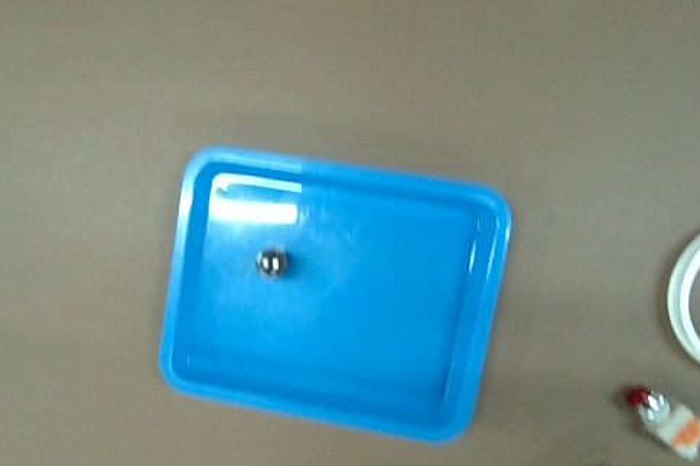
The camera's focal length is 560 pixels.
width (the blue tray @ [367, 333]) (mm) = 335
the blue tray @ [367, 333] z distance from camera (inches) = 23.8
